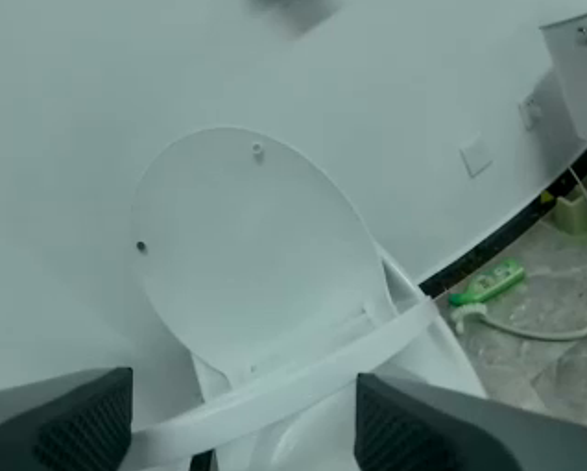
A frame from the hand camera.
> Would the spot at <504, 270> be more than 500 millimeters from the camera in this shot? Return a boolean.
True
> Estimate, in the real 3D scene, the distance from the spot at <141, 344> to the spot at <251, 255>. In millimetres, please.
759
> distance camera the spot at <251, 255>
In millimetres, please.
427
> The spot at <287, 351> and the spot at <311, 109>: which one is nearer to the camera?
spot at <287, 351>
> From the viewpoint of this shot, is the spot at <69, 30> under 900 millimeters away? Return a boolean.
True
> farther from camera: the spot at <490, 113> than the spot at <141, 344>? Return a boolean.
False
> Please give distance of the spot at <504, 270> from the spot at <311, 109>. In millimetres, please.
740
